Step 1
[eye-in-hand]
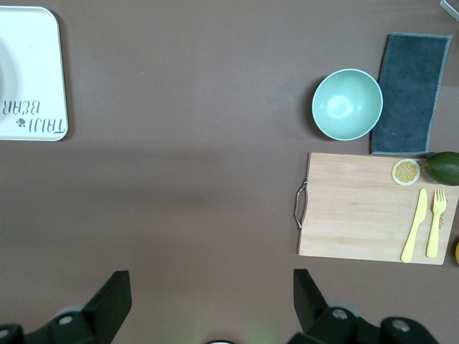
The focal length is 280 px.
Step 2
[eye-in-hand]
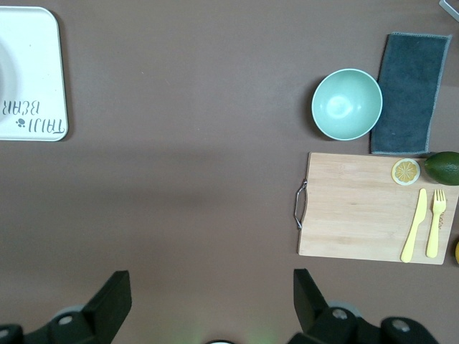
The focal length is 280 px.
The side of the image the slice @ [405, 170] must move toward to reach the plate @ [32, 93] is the left.
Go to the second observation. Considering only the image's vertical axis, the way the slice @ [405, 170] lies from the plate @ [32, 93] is down.
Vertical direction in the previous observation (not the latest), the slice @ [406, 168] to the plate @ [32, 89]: up.
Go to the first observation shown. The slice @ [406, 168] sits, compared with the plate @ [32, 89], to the right in the photo.
